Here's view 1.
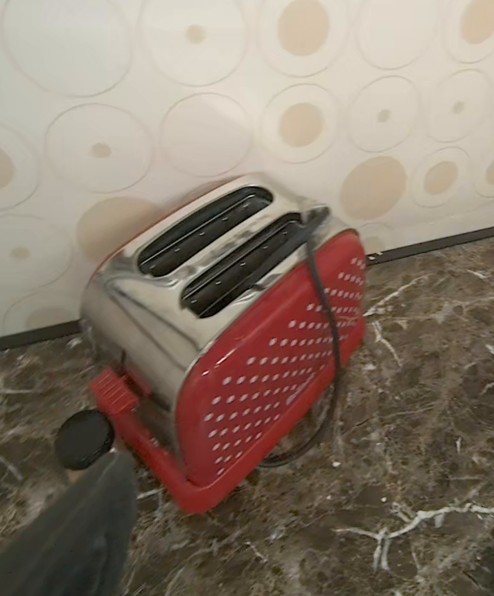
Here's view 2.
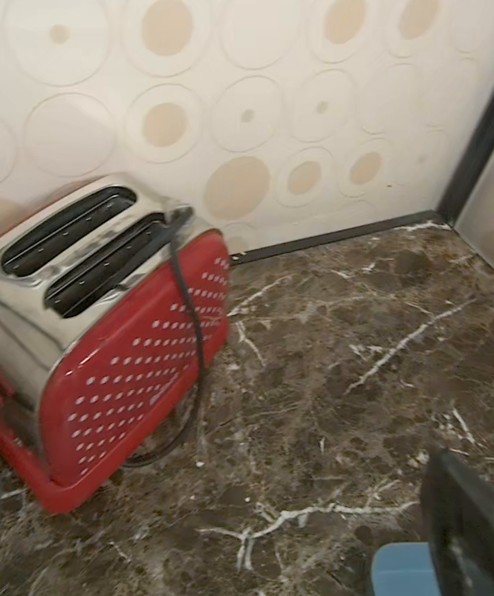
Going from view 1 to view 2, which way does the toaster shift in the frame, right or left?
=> left
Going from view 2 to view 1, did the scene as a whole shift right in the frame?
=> yes
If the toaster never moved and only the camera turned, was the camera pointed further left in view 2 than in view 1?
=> no
